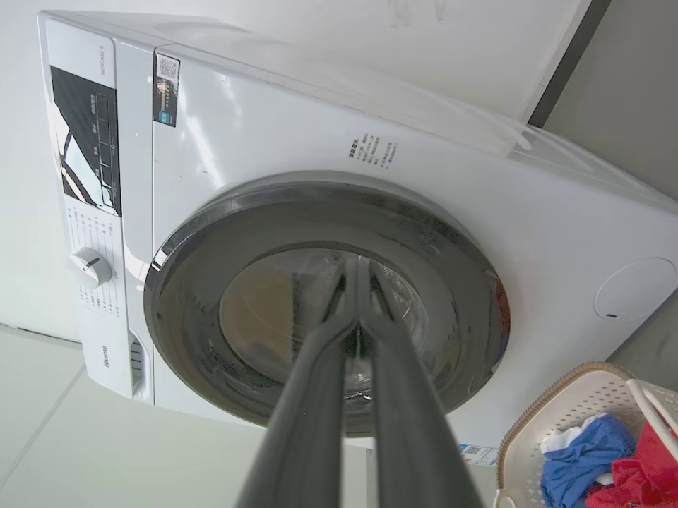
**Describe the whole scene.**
A white front-loading washing machine appears turned on its side in the view, with a round dark-rimmed door, a knob and a dark display panel. A light-coloured basket holding blue, red and white cloth is beside it. Grey gripper fingers reach in front of the machine's door.

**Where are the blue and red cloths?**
They are in the light-coloured basket next to the washing machine.

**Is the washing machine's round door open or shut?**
Shut

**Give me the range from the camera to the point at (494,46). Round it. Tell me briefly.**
The point at (494,46) sits about 80cm away.

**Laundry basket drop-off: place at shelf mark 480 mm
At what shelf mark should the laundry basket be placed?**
480 mm

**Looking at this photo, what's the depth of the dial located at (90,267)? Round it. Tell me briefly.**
It's 47cm away.

